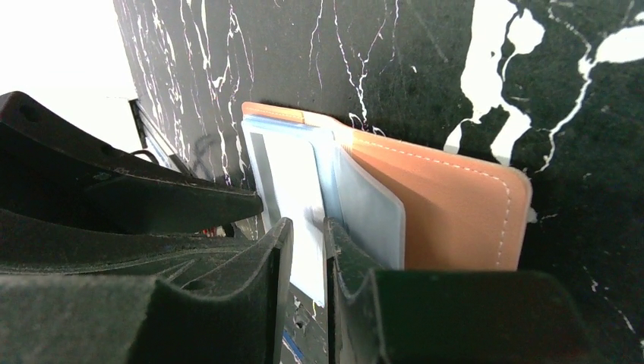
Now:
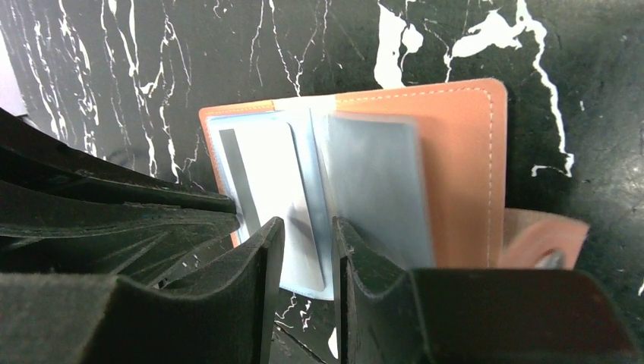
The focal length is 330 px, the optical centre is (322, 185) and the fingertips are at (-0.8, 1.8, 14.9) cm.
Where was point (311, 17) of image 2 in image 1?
[380, 3]
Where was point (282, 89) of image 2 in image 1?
[343, 93]
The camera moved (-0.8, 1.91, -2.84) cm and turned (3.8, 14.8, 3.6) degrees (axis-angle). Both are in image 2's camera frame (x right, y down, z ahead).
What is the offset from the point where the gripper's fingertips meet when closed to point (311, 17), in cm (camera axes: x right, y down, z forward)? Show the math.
Match in image 1: (380, 3)
Lens distortion: small
With the camera's turn undone = (380, 3) rotated by (-3.8, -14.8, -3.6) degrees = (283, 31)
Disparity in x = 283 - 311 = -28 px
Pixels from centre = 283 - 322 = -39 px
Depth = (focal length * move right - pixels from centre * move ahead) / disparity = (330 * (-0.8) - (-39) * (-2.84)) / (-28) = (-264 - 110.76) / (-28) = -374.76 / (-28) = 13.4 cm
Right of the camera = (x - centre x) * depth / focal length = (311 - 322) * 13.4 / 330 = -0.4 cm
Down from the camera = (y - centre y) * depth / focal length = (17 - 185) * 13.4 / 330 = -6.8 cm
From the fingertips = (right, down, depth) - fingertips = (-0.4, -6.8, 13.4) - (-0.8, 1.8, 14.9) = (0.4, -8.6, -1.5) cm
If I closed now, would that point be between the fingertips? no
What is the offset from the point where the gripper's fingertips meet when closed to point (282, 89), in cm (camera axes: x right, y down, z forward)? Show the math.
Match in image 1: (343, 93)
Lens distortion: small
With the camera's turn undone = (343, 93) rotated by (-3.8, -14.8, -3.6) degrees = (252, 116)
Disparity in x = 252 - 282 = -30 px
Pixels from centre = 252 - 322 = -70 px
Depth = (focal length * move right - pixels from centre * move ahead) / disparity = (330 * (-0.8) - (-70) * (-2.84)) / (-30) = (-264 - 198.8) / (-30) = -462.8 / (-30) = 15.4 cm
Right of the camera = (x - centre x) * depth / focal length = (282 - 322) * 15.4 / 330 = -1.9 cm
Down from the camera = (y - centre y) * depth / focal length = (89 - 185) * 15.4 / 330 = -4.5 cm
From the fingertips = (right, down, depth) - fingertips = (-1.9, -4.5, 15.4) - (-0.8, 1.8, 14.9) = (-1.1, -6.3, 0.5) cm
If I closed now, would that point be between the fingertips? no
